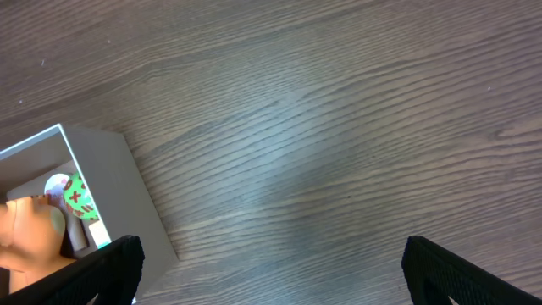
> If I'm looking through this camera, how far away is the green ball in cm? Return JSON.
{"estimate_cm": 30}
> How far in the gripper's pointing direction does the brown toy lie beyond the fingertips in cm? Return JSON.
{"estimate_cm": 17}
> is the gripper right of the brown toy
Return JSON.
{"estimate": true}
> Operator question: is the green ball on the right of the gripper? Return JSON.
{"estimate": false}
